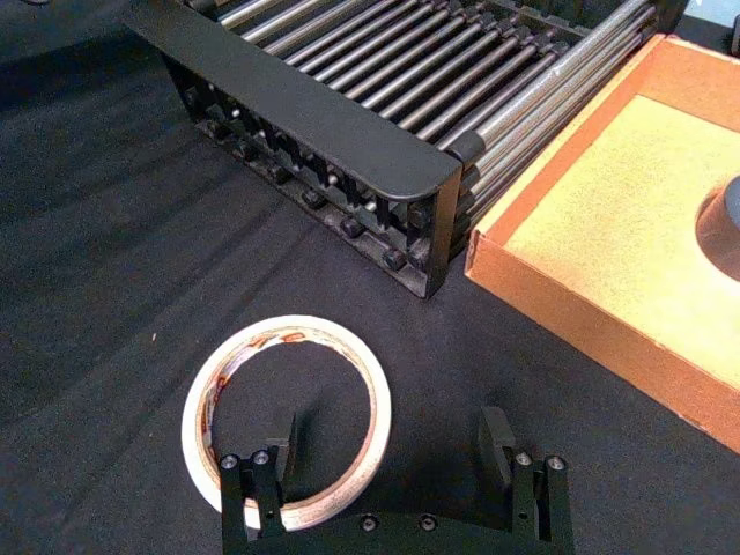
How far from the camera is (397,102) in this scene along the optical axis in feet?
0.99

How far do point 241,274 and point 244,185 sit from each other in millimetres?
70

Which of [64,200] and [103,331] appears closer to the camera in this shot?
[103,331]

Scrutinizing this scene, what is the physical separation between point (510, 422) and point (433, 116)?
0.20m

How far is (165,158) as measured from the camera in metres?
0.31

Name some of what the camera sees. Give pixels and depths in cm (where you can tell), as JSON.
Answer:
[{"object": "white tape", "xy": [286, 407]}, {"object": "black box", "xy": [302, 97], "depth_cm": 19.3}, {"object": "brown box", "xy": [601, 221], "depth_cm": 25.5}]

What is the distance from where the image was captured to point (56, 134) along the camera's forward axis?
1.100 ft

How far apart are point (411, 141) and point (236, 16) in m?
0.20

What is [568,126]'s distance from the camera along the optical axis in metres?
0.24

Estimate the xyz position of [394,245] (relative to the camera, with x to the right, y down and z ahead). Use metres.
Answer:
(0.011, -0.020, 0.232)

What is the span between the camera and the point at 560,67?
0.683 ft

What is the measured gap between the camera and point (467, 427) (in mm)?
201

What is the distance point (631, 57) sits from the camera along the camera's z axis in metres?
0.28

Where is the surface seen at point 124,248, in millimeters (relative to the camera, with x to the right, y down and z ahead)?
(-149, -22, 271)

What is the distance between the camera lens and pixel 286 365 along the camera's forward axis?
22.3 centimetres

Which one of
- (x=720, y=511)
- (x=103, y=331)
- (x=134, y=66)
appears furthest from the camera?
(x=134, y=66)

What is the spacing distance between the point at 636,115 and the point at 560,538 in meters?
0.28

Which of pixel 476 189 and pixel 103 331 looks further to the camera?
pixel 103 331
